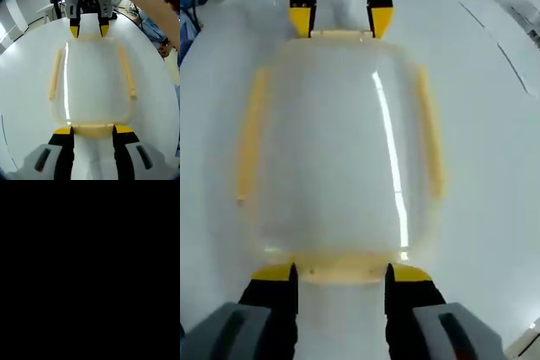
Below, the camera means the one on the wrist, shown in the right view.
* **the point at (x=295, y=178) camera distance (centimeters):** 12.0
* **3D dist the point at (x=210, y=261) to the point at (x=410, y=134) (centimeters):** 19.8
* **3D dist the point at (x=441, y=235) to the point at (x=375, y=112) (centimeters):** 10.9
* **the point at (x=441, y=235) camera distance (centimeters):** 12.8
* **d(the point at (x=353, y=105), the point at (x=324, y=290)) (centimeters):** 14.2
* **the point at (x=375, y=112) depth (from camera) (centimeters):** 13.5
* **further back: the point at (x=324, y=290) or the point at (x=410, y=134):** point at (x=410, y=134)
